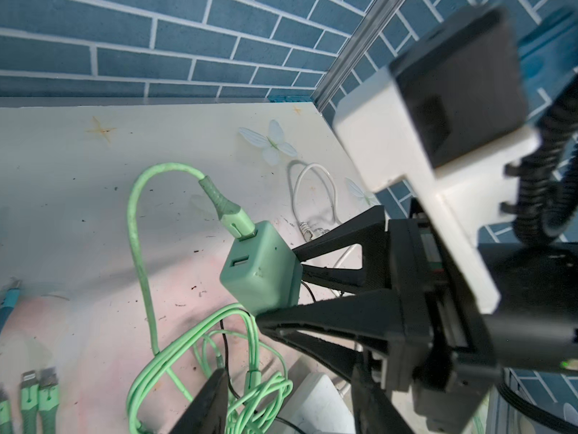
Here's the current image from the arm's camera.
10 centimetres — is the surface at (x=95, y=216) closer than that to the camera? no
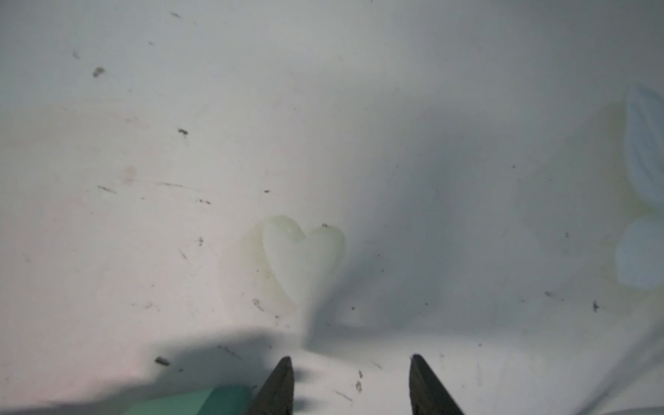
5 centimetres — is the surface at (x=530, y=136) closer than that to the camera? no
